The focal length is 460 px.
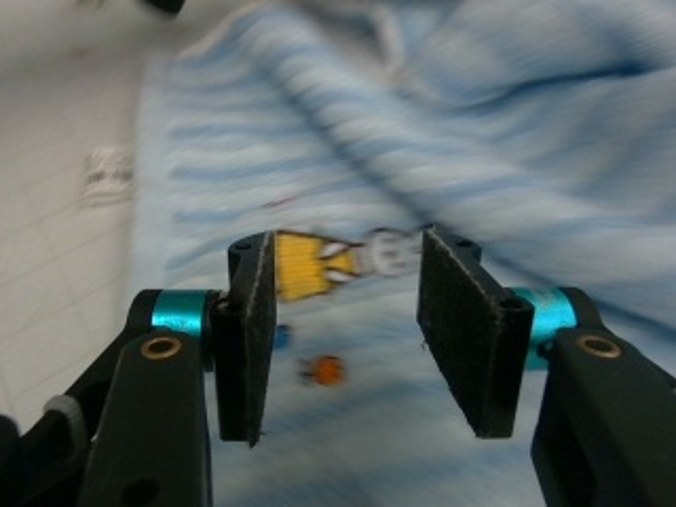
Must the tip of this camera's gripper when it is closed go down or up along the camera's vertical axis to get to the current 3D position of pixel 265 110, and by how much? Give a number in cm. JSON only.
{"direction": "up", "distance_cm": 6.3}

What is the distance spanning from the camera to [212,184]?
0.521 feet

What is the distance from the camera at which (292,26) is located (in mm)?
219

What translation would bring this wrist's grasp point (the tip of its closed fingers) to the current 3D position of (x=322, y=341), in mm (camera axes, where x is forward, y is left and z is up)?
(13, 4, -18)

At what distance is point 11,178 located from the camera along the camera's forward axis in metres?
0.163

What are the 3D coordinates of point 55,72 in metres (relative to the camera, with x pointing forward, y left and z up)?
(0.201, 0.130, 0.083)

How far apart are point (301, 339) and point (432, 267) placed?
0.152 ft

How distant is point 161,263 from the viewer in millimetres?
141

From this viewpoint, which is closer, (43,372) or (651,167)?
(43,372)

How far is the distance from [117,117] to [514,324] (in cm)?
17.4

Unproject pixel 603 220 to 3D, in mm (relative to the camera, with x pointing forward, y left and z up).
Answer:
(150, -83, 10)

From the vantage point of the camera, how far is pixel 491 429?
77 mm

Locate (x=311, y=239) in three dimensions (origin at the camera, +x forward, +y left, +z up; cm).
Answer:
(14.5, 0.9, 0.4)

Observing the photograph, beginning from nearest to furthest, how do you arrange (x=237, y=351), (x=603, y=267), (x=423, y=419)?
(x=237, y=351) → (x=423, y=419) → (x=603, y=267)

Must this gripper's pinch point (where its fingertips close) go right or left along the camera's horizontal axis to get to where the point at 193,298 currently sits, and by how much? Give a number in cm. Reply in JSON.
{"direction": "left", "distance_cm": 2.4}

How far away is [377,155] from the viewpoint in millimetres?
166

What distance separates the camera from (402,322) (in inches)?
5.09

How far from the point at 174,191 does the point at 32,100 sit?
3.70 inches

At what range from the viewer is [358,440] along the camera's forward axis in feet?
0.365

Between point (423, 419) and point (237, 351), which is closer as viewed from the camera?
point (237, 351)

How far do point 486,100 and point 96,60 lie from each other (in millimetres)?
175

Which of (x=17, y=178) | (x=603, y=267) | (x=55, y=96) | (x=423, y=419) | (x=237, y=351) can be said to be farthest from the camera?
(x=55, y=96)

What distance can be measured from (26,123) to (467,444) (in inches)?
7.94

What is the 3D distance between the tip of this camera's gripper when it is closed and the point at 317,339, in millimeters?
22

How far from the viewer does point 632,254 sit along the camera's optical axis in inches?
5.61

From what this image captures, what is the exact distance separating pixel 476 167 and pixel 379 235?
1.79 inches

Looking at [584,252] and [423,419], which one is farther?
[584,252]
